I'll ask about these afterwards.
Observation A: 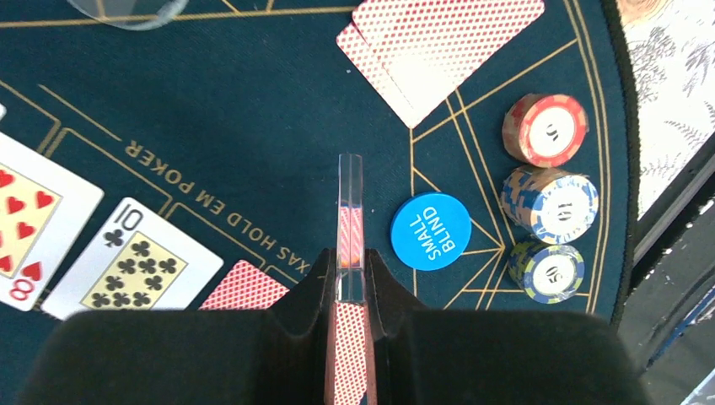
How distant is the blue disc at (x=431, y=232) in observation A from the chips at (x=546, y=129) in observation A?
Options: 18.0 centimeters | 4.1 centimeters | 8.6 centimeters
8.6 centimeters
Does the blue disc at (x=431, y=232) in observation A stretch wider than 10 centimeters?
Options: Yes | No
No
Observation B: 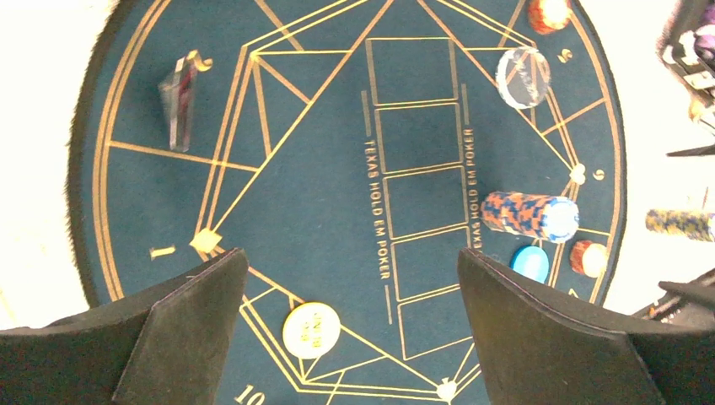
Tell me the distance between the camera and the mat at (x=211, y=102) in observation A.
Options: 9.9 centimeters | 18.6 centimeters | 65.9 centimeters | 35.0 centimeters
18.6 centimeters
